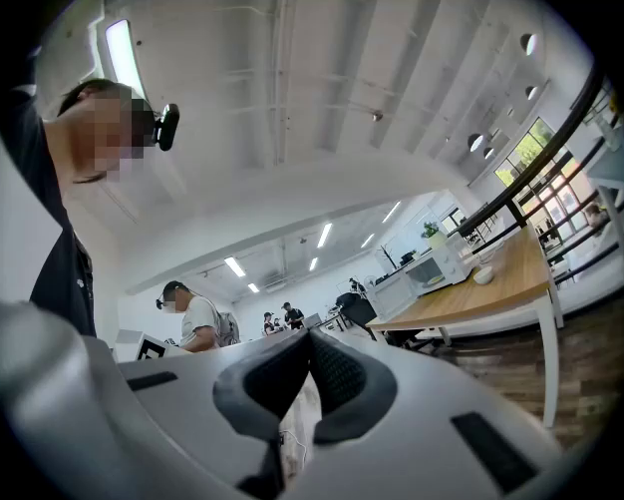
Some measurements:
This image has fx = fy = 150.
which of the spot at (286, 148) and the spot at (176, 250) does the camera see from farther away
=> the spot at (286, 148)
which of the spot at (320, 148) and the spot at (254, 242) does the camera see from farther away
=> the spot at (320, 148)
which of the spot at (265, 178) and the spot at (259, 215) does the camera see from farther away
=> the spot at (265, 178)
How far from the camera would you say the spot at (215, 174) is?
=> 202 centimeters
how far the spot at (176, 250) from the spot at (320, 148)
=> 303 centimeters
